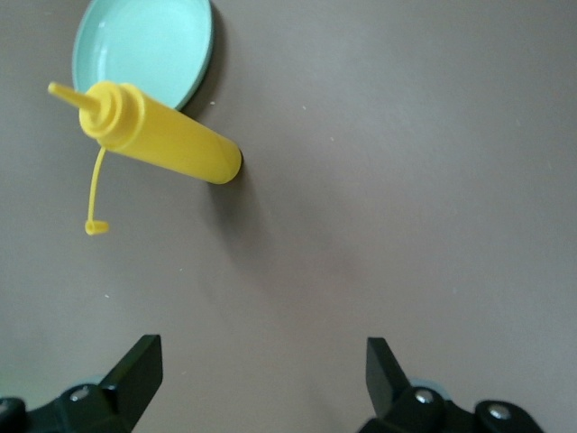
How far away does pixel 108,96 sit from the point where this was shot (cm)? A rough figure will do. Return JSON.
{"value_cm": 22}
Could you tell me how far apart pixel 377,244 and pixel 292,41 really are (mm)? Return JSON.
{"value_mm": 214}
